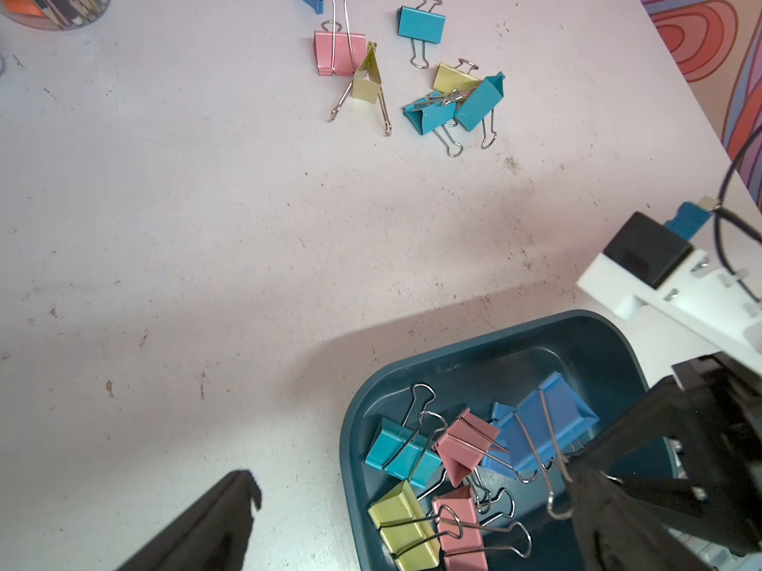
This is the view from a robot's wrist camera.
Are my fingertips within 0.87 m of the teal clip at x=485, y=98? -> Yes
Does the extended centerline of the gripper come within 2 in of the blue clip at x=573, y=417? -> No
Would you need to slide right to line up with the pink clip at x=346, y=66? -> No
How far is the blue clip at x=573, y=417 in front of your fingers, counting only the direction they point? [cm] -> 9.9 cm from the fingertips.
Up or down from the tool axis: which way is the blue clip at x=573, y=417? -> For pointing at the blue clip at x=573, y=417, the required vertical shift in the gripper's frame is down.
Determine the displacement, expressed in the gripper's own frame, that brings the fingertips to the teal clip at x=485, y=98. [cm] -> The fingertips will meet the teal clip at x=485, y=98 after a gripper-frame move of 7.6 cm to the right, 10.2 cm up and 33.0 cm forward.
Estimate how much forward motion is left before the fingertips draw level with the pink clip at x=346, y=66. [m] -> 0.352 m more.
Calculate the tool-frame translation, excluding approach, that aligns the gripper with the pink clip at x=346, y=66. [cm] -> Shift 6.6 cm to the left and 12.9 cm up.
